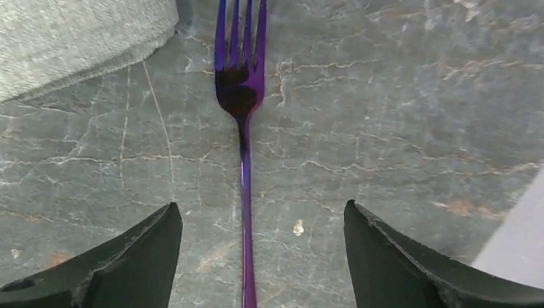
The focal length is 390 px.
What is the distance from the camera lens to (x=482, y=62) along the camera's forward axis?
222 mm

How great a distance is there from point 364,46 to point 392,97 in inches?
1.35

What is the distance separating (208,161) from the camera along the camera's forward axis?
19.3 centimetres

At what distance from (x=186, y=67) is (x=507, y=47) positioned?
0.594 feet

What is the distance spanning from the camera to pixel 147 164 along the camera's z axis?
0.184 meters

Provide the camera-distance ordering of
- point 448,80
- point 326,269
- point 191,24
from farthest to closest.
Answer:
point 326,269
point 448,80
point 191,24

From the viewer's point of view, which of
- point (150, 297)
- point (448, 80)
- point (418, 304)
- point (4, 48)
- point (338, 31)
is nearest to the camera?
point (418, 304)

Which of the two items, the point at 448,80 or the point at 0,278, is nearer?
the point at 0,278

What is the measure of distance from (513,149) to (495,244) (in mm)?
77

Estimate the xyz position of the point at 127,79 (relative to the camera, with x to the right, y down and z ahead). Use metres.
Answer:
(-0.063, -0.032, 0.168)

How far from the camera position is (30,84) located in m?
0.130

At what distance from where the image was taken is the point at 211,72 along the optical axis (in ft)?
0.585

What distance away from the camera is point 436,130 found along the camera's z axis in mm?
230

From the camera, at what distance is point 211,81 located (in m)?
0.180

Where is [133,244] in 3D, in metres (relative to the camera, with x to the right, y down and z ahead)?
(-0.036, 0.023, 0.098)

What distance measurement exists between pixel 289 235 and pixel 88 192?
0.360ft

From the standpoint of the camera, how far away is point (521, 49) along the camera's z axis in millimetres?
227

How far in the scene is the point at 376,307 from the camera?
0.343ft

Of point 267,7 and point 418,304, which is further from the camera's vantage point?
point 267,7

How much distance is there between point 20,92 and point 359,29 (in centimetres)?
14.9

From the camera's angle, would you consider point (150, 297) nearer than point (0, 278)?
Yes

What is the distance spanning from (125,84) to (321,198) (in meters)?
0.120

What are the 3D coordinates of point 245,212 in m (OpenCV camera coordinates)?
(-0.015, 0.032, 0.208)
